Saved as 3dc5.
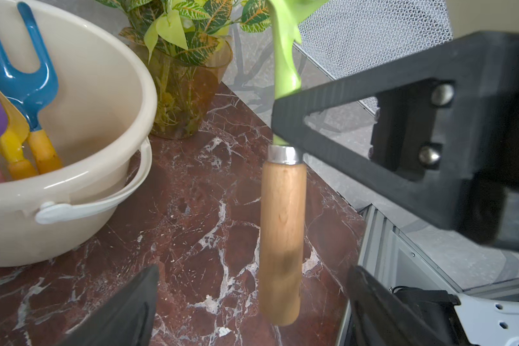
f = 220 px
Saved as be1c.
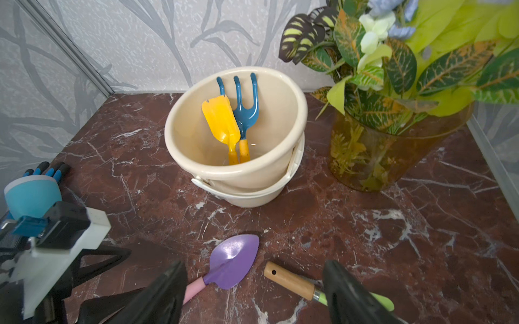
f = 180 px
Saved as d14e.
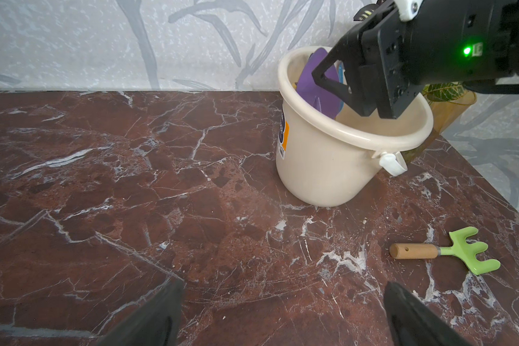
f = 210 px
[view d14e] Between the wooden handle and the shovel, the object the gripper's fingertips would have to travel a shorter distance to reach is the wooden handle.
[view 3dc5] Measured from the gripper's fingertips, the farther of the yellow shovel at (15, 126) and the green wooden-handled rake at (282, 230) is the yellow shovel.
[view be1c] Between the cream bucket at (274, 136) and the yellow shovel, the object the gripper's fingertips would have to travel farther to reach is the cream bucket.
